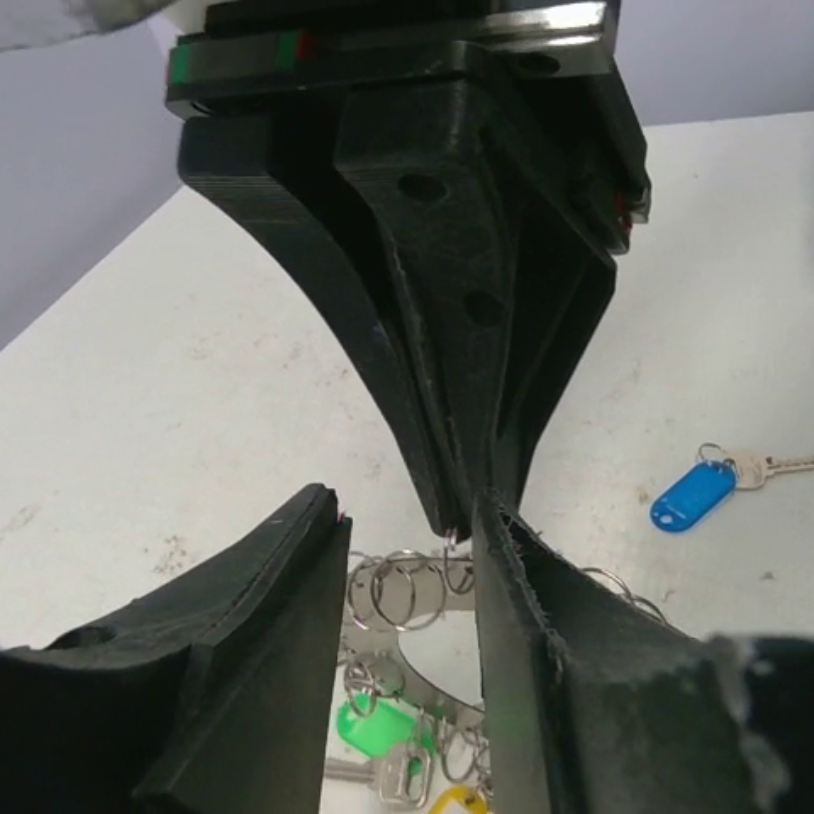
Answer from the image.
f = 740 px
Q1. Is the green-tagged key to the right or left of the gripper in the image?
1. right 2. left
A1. 2

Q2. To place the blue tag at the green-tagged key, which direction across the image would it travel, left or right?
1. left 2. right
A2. 1

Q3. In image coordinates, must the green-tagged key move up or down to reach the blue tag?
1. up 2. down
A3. 1

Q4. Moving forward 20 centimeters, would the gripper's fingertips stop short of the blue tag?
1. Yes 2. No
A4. 2

